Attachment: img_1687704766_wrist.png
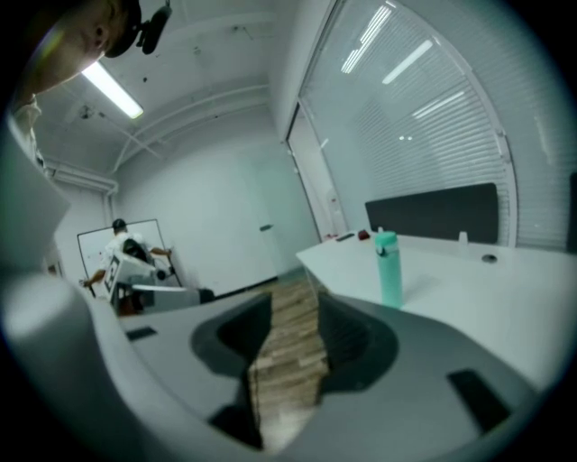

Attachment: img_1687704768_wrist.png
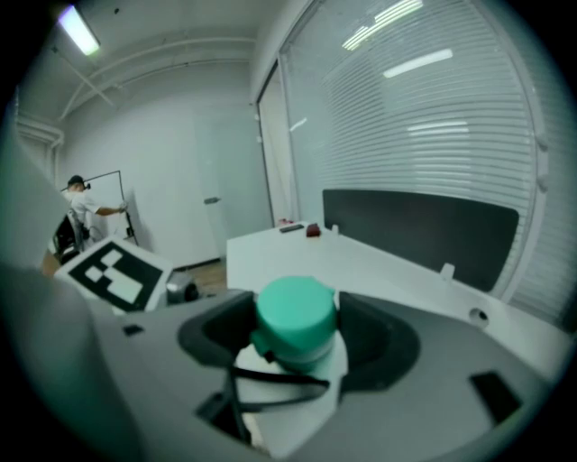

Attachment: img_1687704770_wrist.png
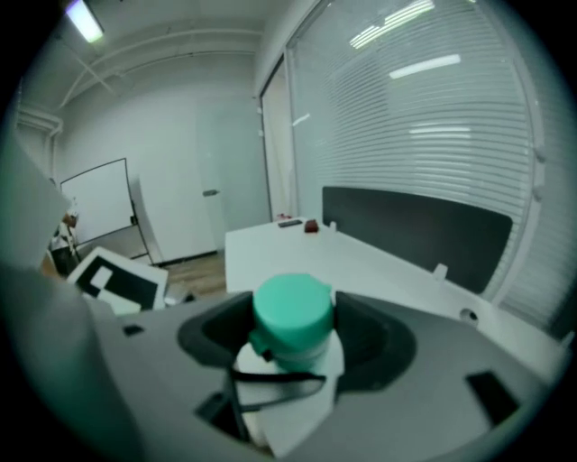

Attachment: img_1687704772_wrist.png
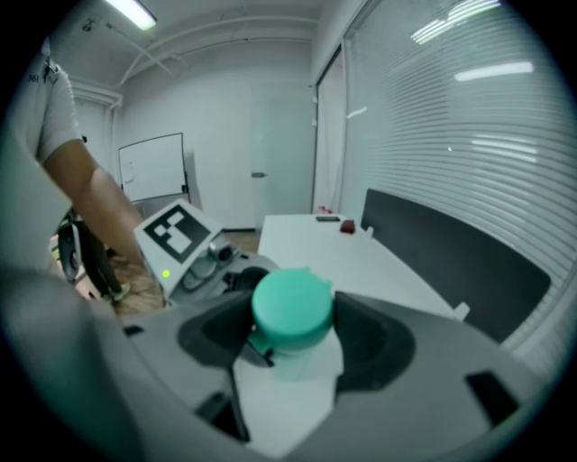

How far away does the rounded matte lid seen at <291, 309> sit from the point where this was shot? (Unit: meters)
The rounded matte lid seen at <291, 309> sits 0.08 m from the camera.
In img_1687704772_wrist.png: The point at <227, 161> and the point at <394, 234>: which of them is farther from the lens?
Of the pair the point at <227, 161> and the point at <394, 234>, the one farther out is the point at <227, 161>.
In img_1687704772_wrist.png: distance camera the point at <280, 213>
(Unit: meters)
The point at <280, 213> is at a depth of 2.17 m.
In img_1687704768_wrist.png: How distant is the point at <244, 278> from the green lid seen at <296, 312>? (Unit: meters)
The distance separating the green lid seen at <296, 312> and the point at <244, 278> is roughly 0.46 m.
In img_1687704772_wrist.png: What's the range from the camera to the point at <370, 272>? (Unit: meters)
The depth of the point at <370, 272> is 0.45 m.
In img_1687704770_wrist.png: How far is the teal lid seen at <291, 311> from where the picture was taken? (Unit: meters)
The photo places the teal lid seen at <291, 311> at a depth of 0.07 m.
